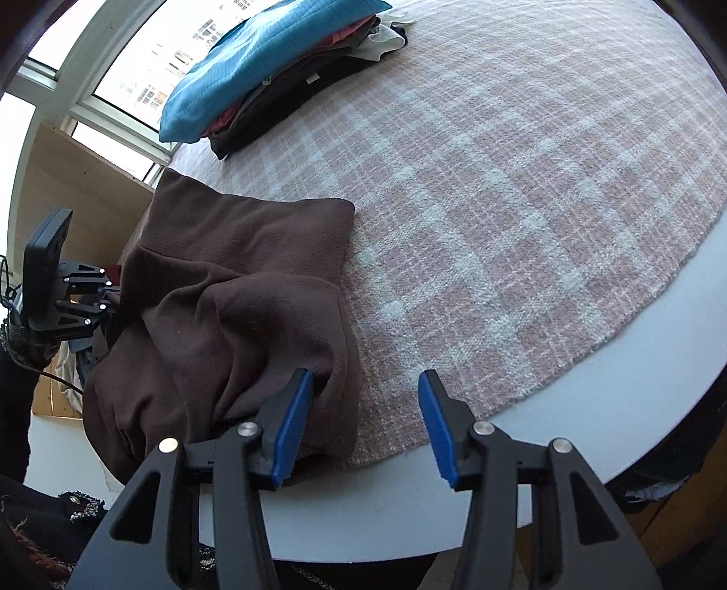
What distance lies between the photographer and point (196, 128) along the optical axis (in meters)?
0.231

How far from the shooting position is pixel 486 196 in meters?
0.120

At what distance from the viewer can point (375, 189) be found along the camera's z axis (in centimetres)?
15.3

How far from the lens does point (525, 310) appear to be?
0.335 ft

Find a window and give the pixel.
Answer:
(136,68)

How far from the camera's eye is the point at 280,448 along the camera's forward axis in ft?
0.222

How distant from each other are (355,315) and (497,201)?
0.304 feet

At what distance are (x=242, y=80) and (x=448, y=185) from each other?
9.32 inches

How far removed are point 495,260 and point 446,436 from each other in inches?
3.09

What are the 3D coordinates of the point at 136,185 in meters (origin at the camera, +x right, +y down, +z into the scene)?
(-0.500, -0.258, 0.420)

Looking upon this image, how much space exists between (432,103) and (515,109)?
5.8 centimetres

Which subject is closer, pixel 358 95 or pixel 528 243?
pixel 528 243

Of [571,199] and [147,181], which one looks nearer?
[571,199]

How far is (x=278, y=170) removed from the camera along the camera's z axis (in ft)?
0.678

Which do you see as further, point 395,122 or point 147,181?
point 147,181

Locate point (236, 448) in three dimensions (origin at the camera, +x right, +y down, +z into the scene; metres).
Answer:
(-0.035, 0.040, 0.063)

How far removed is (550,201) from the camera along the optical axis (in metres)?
0.104

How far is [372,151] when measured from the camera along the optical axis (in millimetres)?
162
